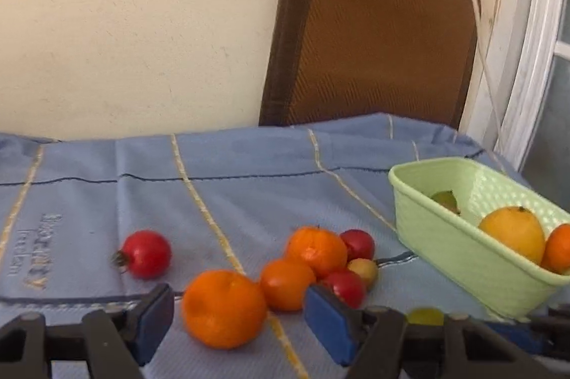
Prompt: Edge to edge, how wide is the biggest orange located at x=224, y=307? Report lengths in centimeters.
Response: About 4.2 centimeters.

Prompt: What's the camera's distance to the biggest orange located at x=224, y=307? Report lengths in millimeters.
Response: About 168 millimeters.

